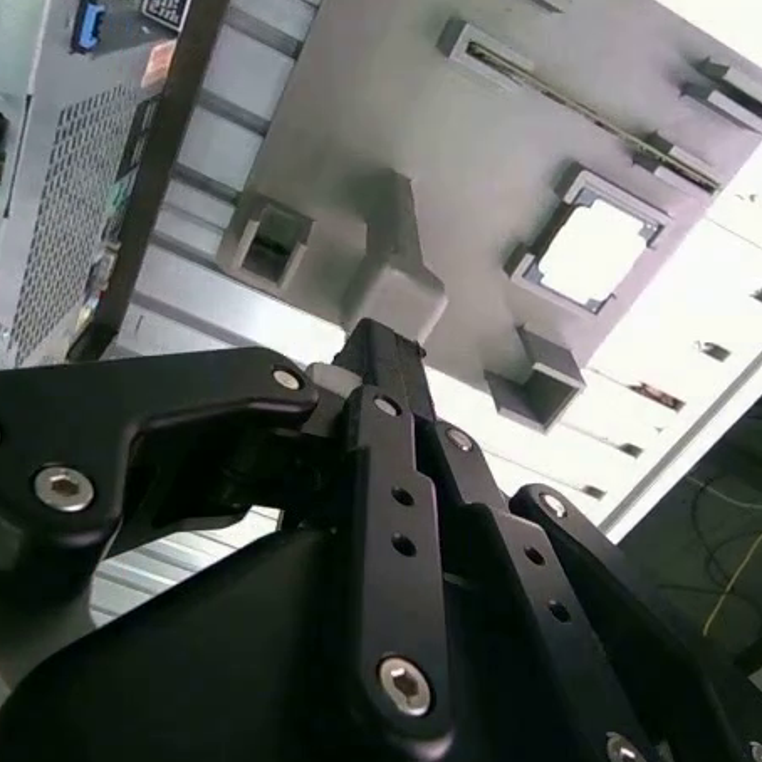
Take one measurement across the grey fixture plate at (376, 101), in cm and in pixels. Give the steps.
Physical size ≈ 21.5 cm
Edge pixels: (294, 71), (677, 243)
Size in pixels = √((677 - 294)² + (243 - 71)²) = 420 px
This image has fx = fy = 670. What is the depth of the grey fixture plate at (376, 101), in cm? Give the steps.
Depth = focal length × physical size / size in pixels = 670 × 21.5 / 420 = 34.3 cm
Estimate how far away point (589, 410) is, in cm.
41.4
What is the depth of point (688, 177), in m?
0.31
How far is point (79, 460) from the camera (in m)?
0.07
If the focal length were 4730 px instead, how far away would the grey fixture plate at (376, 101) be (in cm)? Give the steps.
Depth = focal length × physical size / size in pixels = 4730 × 21.5 / 420 = 242.1 cm
